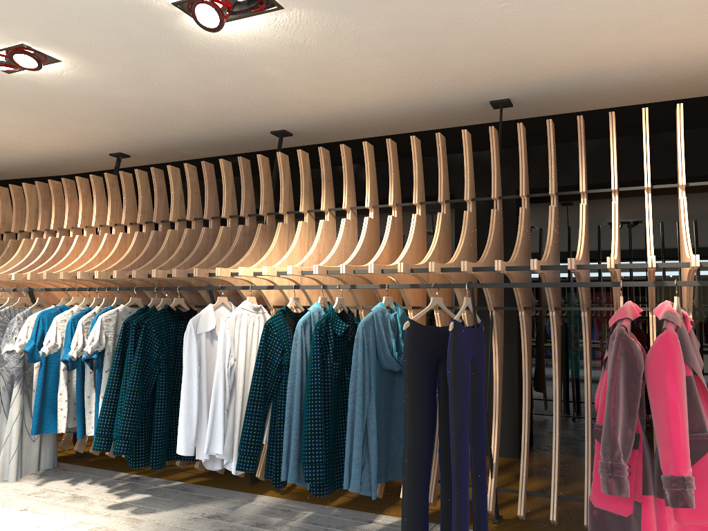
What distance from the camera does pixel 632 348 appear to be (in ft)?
9.10

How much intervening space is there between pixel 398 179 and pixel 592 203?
247 centimetres

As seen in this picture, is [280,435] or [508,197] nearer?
[280,435]

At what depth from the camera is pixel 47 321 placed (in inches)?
176

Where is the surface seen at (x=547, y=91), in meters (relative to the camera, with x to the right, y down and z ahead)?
(1.31, -1.10, 4.13)

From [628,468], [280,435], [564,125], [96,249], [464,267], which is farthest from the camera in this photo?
[96,249]

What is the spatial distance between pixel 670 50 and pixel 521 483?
265 cm

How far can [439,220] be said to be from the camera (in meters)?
4.17

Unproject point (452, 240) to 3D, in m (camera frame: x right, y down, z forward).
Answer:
(1.04, -0.16, 6.49)

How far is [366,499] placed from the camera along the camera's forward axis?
168 inches

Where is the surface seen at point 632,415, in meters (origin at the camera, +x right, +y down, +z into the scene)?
(1.25, 0.72, 2.75)

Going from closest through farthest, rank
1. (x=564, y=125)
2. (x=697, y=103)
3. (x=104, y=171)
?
1. (x=697, y=103)
2. (x=564, y=125)
3. (x=104, y=171)

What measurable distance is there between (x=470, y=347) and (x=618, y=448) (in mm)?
916

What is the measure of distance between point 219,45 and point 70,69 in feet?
3.60

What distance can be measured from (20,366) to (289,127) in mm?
2763

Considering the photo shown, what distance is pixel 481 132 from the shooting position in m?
5.45

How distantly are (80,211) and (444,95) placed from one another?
3.57 metres

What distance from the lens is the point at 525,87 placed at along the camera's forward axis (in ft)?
13.3

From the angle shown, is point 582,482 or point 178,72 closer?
point 178,72

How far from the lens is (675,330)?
111 inches

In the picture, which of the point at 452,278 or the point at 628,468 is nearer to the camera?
the point at 628,468

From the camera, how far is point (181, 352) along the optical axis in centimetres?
430

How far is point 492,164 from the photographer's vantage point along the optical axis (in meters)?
4.07
